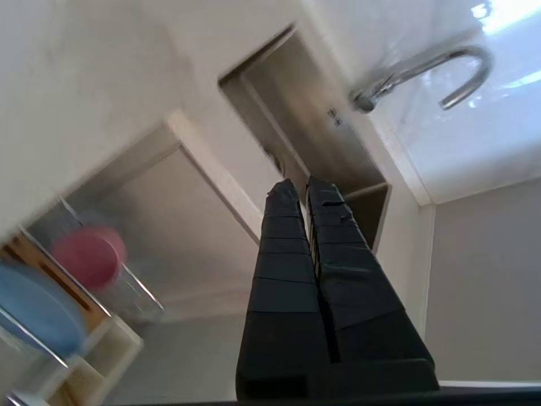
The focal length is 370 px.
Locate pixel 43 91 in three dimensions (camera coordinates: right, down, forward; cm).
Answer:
(-23.3, -11.4, 38.1)

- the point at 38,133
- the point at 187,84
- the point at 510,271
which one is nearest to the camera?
the point at 38,133

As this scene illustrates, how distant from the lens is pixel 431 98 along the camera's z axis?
0.963m

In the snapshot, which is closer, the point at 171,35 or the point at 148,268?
the point at 171,35

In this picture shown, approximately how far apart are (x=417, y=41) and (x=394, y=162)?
0.337 metres

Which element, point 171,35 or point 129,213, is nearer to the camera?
point 171,35

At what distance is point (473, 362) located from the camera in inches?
25.67

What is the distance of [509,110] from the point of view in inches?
35.25

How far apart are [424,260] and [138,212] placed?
70.3cm

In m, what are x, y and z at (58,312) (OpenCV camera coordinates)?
(-0.307, 0.159, 0.533)

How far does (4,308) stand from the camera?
0.551 meters

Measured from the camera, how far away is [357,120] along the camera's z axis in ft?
3.311

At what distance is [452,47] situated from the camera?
871 mm

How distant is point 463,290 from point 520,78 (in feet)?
1.672

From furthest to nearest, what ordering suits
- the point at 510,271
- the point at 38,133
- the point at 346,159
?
the point at 346,159, the point at 510,271, the point at 38,133

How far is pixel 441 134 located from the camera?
1.004m

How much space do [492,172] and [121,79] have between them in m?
0.963

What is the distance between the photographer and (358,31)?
37.33 inches

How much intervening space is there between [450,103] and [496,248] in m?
0.380

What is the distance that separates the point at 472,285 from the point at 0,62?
34.76 inches

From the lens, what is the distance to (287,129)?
1.103 m

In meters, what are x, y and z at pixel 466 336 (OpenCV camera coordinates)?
(0.379, 0.258, 0.702)

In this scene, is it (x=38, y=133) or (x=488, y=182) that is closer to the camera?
(x=38, y=133)
